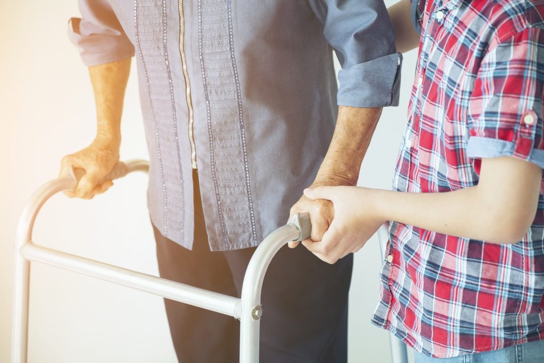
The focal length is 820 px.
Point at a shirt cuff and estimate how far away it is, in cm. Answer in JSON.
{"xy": [98, 44], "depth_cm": 144.7}
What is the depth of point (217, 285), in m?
1.440
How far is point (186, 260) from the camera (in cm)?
141.3
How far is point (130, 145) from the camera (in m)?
1.947
